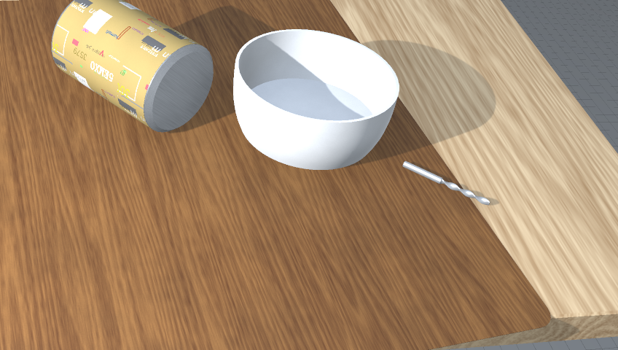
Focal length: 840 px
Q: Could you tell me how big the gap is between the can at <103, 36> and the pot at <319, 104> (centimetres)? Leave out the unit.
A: 1.6
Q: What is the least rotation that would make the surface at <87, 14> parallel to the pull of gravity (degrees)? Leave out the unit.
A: 61
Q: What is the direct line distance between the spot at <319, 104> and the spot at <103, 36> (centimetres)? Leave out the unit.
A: 18.5
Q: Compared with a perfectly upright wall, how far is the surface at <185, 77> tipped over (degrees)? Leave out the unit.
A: 0
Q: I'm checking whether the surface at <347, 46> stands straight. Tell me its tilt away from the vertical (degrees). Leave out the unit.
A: 0
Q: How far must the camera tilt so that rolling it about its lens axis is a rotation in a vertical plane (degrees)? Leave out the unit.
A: 39
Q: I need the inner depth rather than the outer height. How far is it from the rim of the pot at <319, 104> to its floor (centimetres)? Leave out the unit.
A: 4.4
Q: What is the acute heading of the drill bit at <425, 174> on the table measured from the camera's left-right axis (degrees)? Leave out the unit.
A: 29
